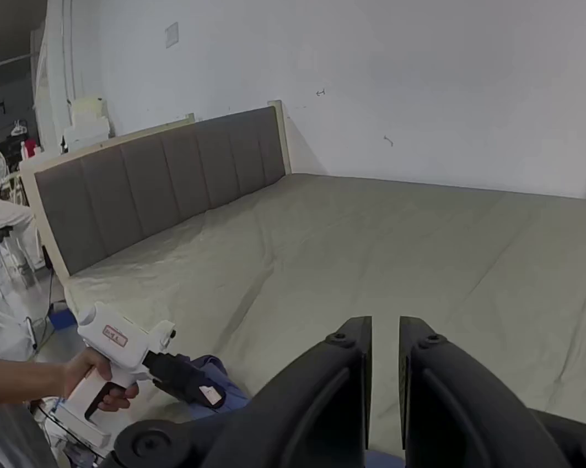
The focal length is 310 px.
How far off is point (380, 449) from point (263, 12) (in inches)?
69.10

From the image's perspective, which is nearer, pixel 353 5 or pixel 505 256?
pixel 505 256

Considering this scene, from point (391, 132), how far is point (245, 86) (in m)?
0.932

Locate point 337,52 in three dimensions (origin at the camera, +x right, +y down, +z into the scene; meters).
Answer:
(0.156, -0.775, 1.187)

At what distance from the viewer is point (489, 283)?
0.542 metres

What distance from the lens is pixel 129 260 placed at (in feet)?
3.246

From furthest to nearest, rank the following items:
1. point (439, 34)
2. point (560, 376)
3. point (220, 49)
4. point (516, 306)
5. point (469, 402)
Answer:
point (220, 49) > point (439, 34) > point (516, 306) > point (560, 376) > point (469, 402)

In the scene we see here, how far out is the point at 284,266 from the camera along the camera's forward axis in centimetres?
78.9

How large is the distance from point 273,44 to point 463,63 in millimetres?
961

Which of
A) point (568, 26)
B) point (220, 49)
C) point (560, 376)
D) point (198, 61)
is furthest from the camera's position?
point (198, 61)

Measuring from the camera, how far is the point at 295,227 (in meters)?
0.991

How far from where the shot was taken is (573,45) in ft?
1.860

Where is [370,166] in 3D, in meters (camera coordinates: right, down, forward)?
(0.334, -0.296, 1.322)

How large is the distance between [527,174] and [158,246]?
4.335 ft

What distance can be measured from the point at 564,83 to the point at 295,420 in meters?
1.148

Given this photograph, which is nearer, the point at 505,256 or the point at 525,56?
the point at 505,256

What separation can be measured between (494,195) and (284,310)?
0.812m

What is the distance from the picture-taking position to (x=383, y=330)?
52.0 cm

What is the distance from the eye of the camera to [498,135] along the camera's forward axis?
88.5 cm

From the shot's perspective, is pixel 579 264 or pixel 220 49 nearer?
pixel 579 264

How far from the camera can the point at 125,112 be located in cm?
318.5

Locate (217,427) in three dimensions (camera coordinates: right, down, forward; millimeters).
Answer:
(-21, 45, 66)

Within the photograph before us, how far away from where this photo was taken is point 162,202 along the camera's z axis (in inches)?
45.83
